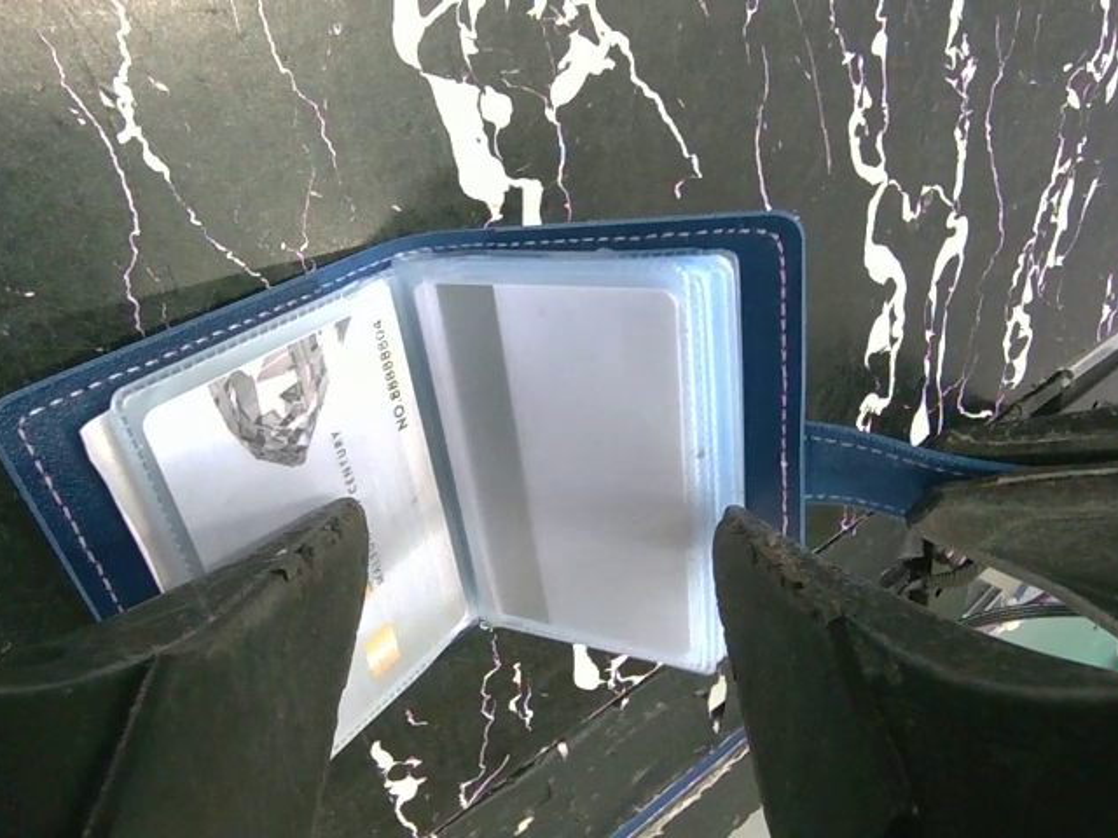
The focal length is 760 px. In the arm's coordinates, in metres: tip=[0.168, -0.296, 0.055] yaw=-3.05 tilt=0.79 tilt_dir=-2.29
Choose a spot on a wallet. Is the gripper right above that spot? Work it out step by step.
Wallet: pixel (528, 383)
Spot straight below the gripper: (503, 494)
Error right in the picture ≈ 0.001 m
Error up in the picture ≈ 0.026 m
Picture right, in the arm's axes = (cos(yaw), sin(yaw)) = (cos(-3.05), sin(-3.05)) = (-0.996, -0.091)
Picture up, in the arm's axes = (-sin(yaw), cos(yaw)) = (0.091, -0.996)
Move = error right * picture right + error up * picture up = 0.001 * (-0.996, -0.091) + 0.026 * (0.091, -0.996) = (0.001, -0.026) m
New position = tip + move = (0.168, -0.296) + (0.001, -0.026) = (0.169, -0.322) m
Length of the move = sqrt(0.001^2 + (-0.026)^2) = 0.026 m
Lined up (within 0.02 m)? 0.026 >= 0.02, so no
